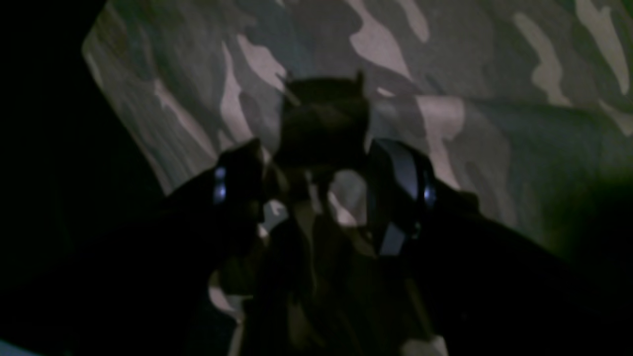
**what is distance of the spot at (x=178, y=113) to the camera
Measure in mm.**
The spot at (x=178, y=113) sits about 121 millimetres away.

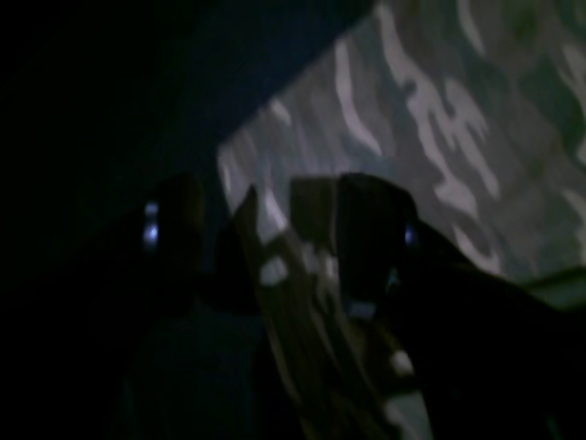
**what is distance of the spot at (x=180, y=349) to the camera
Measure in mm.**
The spot at (x=180, y=349) sits about 241 millimetres away.

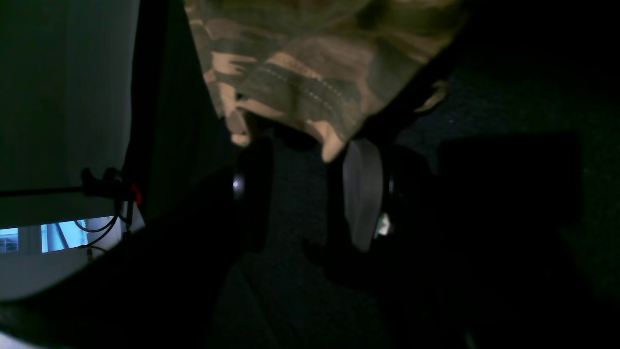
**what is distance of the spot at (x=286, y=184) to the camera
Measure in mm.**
The spot at (x=286, y=184) sits about 203 millimetres away.

